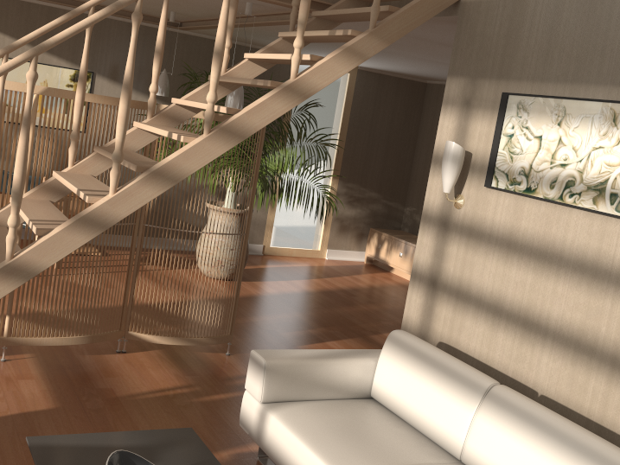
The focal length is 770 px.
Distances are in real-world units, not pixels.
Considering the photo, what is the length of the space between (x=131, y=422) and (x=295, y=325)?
8.20 feet

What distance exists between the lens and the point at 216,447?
3.92 metres

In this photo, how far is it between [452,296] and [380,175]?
571 cm

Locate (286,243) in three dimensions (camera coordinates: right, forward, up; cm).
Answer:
(-29, 931, -13)

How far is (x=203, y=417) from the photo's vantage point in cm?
424

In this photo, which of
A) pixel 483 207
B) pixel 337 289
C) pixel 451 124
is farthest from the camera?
pixel 337 289

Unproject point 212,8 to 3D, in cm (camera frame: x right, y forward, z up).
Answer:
(-82, 635, 189)

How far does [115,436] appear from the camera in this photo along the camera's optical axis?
3.17 metres

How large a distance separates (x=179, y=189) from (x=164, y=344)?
3412 millimetres

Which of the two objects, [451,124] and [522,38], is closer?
[522,38]

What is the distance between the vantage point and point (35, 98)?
14.1ft

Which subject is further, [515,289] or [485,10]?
[485,10]

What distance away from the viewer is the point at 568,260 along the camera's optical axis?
138 inches

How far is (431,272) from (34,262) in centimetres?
212

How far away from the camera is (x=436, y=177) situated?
4.33m

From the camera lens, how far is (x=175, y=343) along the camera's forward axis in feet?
16.6

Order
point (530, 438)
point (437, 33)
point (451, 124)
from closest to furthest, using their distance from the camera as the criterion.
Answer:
point (530, 438)
point (451, 124)
point (437, 33)

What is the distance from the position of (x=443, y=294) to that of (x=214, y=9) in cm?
351

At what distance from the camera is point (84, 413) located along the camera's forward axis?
13.2 feet

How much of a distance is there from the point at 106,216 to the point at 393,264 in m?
6.04

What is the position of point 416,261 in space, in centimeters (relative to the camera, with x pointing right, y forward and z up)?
(61, 443, -16)

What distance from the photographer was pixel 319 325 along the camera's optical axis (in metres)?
6.51
